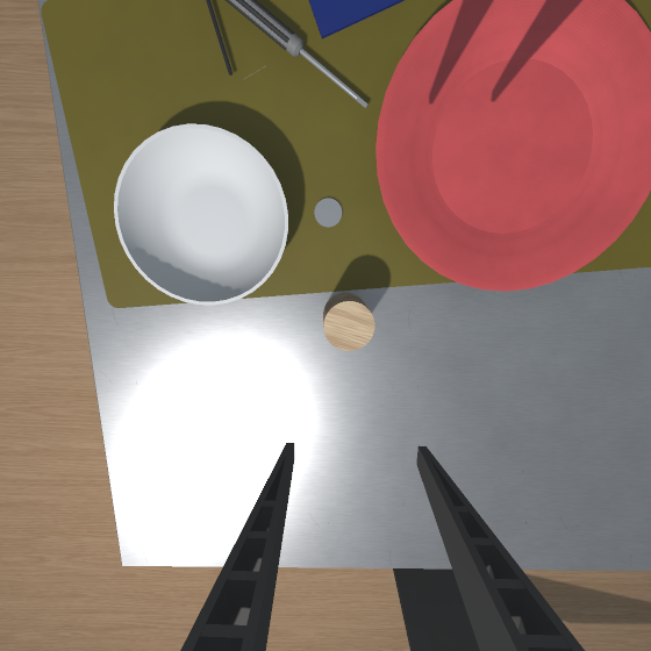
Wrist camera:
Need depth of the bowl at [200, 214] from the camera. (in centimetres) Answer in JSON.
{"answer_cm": 31.3}
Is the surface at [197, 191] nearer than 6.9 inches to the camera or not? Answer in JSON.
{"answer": false}
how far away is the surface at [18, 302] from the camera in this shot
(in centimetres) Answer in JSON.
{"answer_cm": 128.0}
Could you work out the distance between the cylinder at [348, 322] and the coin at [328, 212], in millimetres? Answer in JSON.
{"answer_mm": 105}
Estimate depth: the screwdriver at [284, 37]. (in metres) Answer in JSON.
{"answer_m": 0.273}
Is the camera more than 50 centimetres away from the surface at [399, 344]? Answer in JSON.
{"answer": false}
